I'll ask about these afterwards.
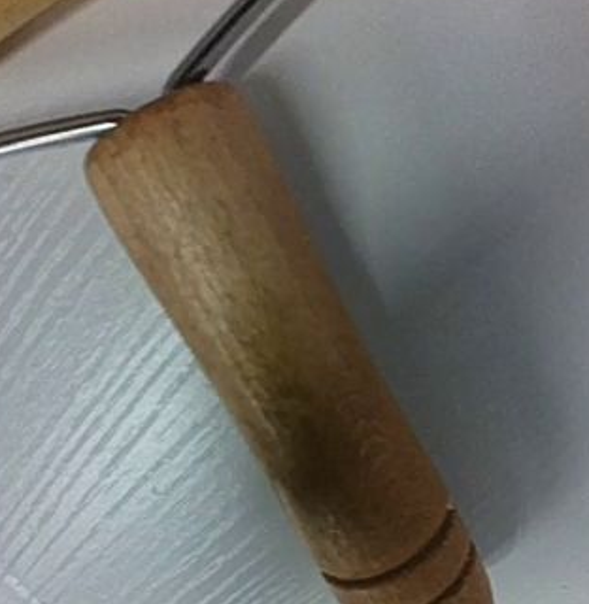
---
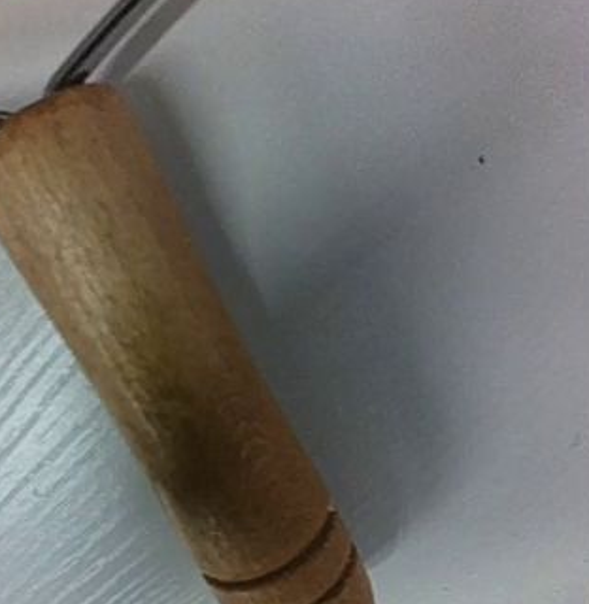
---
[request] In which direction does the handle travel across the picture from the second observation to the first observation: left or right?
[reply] right
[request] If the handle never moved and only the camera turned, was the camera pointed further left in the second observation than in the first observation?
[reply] no
